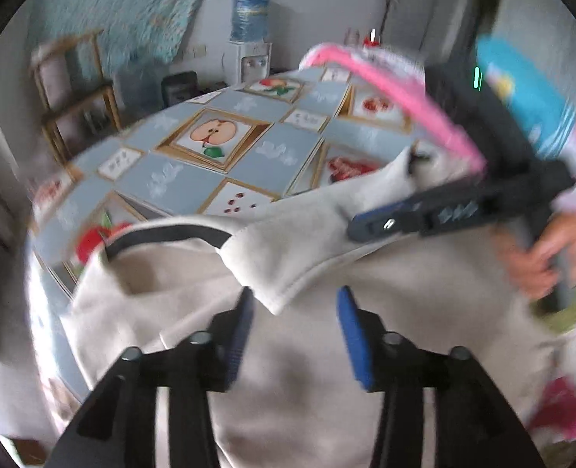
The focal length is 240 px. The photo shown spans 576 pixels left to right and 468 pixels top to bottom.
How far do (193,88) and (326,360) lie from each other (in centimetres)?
151.6

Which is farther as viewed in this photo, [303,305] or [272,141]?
[272,141]

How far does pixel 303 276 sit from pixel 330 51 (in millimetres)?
666

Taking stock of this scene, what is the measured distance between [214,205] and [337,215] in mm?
124

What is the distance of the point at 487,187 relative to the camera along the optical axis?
85 millimetres

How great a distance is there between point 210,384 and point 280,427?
0.092 meters

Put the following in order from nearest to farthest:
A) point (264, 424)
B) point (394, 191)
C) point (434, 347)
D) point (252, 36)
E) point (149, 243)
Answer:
1. point (264, 424)
2. point (434, 347)
3. point (149, 243)
4. point (394, 191)
5. point (252, 36)

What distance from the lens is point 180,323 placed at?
0.459ft

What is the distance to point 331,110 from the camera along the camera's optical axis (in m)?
0.376

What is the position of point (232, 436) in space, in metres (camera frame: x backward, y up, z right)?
(-0.104, -0.123, -0.035)

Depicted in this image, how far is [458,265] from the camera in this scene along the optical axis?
0.637 ft

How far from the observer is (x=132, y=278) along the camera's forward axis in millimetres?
166

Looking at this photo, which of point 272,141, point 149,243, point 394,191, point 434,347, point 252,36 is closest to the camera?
point 434,347

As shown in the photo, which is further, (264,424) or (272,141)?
(272,141)

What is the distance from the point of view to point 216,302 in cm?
15.3

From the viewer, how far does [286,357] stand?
5.77 inches

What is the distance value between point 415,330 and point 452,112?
6.63 inches

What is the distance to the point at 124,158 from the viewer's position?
27.1 centimetres

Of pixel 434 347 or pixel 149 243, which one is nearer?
pixel 434 347

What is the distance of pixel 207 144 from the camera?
0.961ft

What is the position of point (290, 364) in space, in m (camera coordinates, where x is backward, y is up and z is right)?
(-0.144, -0.088, 0.001)

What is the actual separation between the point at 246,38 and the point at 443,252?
1.654m

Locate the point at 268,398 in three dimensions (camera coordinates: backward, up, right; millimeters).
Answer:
(-123, -103, -13)
